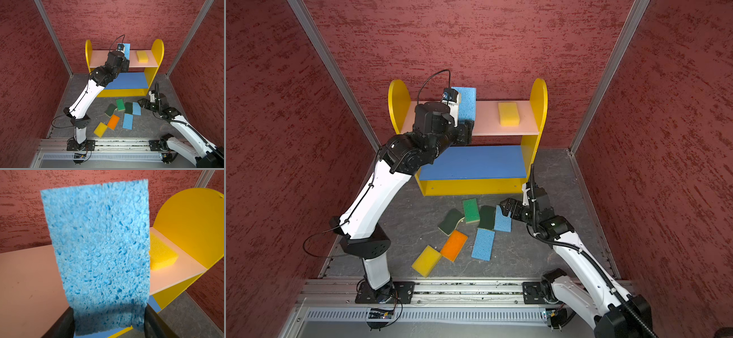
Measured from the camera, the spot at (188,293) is 676 mm away.
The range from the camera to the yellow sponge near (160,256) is 215 mm.
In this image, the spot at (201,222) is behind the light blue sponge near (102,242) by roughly 160 mm.
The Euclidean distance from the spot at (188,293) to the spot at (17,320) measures 877 mm.
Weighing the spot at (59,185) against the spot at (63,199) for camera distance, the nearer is the spot at (63,199).
